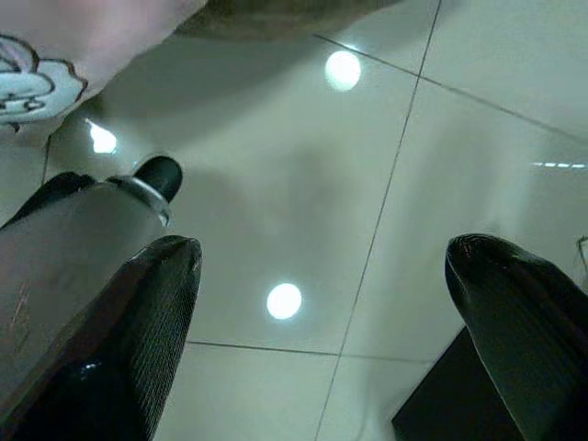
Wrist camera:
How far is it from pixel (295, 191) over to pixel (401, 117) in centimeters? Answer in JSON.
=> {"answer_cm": 24.3}
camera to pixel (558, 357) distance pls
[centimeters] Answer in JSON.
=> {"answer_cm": 6.2}
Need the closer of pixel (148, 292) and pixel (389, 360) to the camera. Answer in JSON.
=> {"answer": "pixel (148, 292)"}
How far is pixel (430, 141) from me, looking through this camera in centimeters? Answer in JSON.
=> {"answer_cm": 71.9}
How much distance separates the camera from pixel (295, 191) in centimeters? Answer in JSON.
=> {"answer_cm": 65.4}
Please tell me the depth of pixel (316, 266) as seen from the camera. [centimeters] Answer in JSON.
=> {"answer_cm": 69.5}
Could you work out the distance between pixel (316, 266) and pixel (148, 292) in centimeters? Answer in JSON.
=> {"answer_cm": 63.4}
